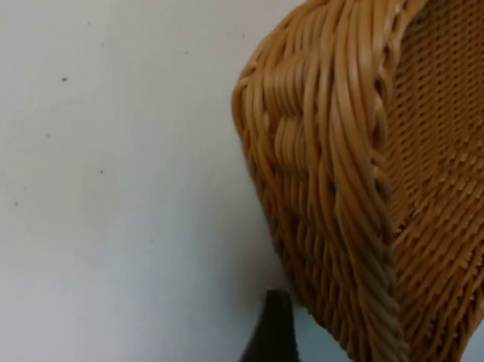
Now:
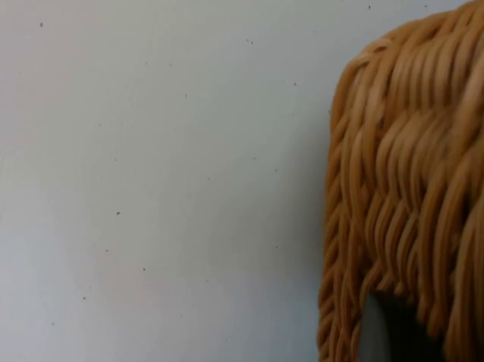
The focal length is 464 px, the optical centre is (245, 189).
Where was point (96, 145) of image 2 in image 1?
out of view
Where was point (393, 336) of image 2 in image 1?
on the gripper
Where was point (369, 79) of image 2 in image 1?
moved
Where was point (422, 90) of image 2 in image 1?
moved
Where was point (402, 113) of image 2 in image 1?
moved
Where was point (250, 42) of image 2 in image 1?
out of view
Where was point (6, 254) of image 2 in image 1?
out of view
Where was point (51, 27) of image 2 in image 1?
out of view
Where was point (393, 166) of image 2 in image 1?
moved
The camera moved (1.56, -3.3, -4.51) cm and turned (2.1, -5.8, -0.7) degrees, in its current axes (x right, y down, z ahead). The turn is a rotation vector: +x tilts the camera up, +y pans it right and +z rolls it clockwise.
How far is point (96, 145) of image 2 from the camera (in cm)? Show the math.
In image 1: out of view, so can't triangulate
Estimated depth ≈ 16.8 cm
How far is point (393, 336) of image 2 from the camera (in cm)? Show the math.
In image 1: it moves with the camera, so can't triangulate
Estimated depth ≈ 9.2 cm
